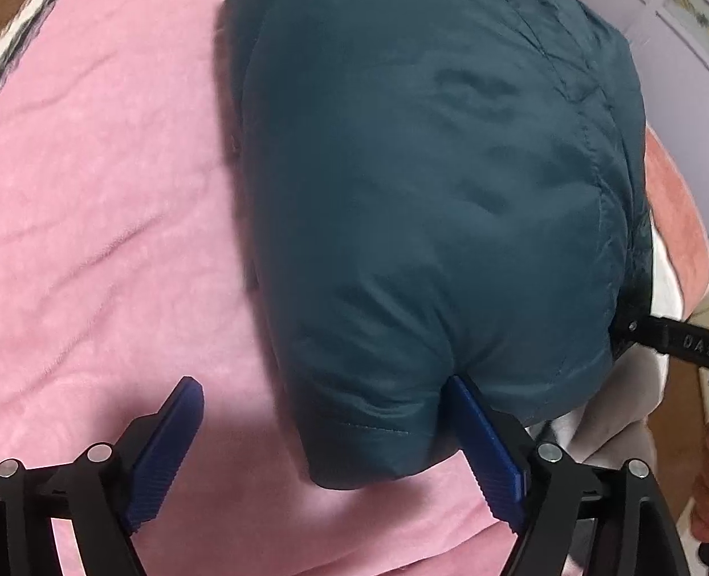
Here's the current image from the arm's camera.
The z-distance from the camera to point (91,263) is 11 centimeters.
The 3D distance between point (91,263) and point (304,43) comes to 12 centimeters.
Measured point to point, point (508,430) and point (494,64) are 10 centimeters apart.
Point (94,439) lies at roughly 10 centimeters from the camera.
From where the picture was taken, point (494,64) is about 8 centimeters away.
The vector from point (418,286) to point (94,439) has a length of 14 centimeters.
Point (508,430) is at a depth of 8 centimeters.
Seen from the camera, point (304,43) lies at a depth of 9 centimeters.
